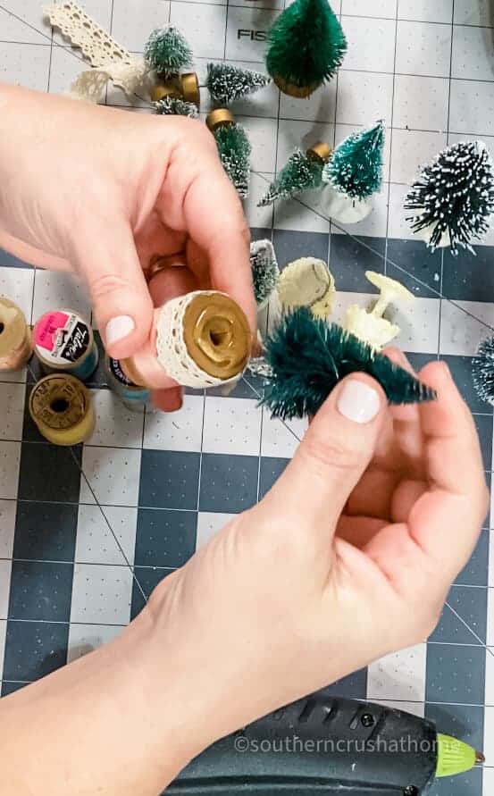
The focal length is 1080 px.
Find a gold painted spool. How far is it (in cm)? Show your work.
Pixel: (217, 335)
Edges: (203, 294), (231, 377)
Apparent size = sqrt((231 - 203)^2 + (377 - 294)^2) = 88 px
True size ≈ 3.2 cm
Distance from the camera = focal length * true size / apparent size = 1080 * 3.2 / 88 = 39.3 cm
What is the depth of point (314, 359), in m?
0.42
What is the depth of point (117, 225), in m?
0.45
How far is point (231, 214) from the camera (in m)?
0.49
